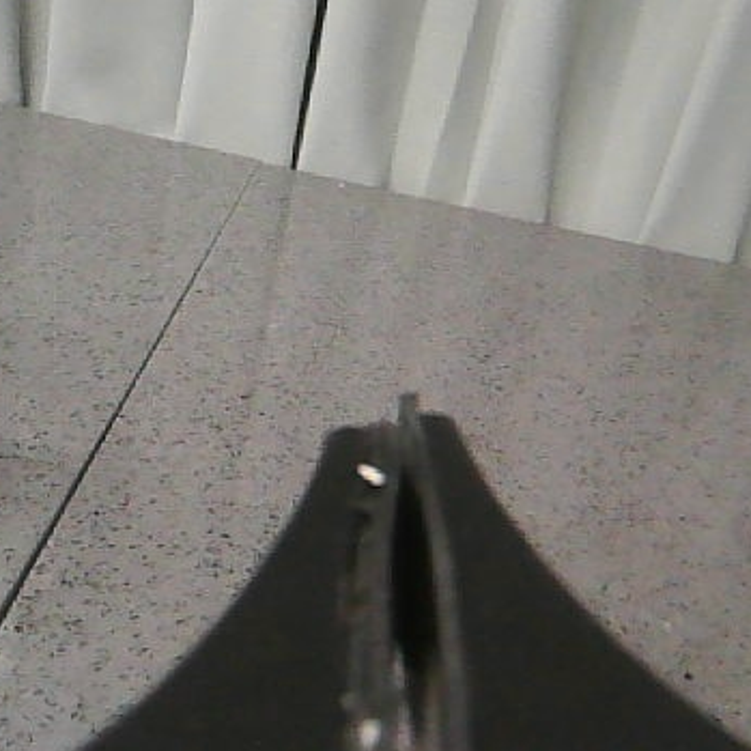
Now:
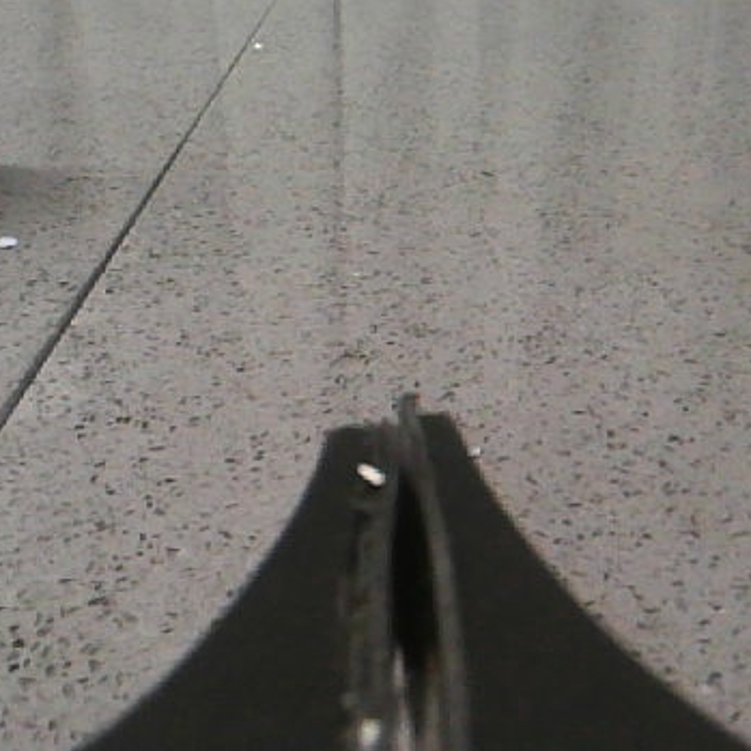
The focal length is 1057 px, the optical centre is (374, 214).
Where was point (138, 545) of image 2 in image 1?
out of view
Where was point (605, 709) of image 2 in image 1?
on the gripper
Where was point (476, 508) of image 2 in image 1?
on the gripper
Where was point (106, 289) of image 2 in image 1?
[15, 625]
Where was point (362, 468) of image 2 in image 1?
on the gripper
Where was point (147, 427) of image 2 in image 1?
out of view
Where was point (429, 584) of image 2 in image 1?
on the gripper
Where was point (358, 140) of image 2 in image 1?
[279, 441]
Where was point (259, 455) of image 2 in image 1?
out of view
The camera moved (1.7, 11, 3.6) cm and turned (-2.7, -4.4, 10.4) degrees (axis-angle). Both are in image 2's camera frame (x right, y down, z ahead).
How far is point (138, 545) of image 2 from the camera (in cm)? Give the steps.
Match in image 1: out of view, so can't triangulate
Estimated depth ≈ 22.7 cm
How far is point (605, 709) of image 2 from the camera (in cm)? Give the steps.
Match in image 1: it moves with the camera, so can't triangulate
Estimated depth ≈ 6.4 cm
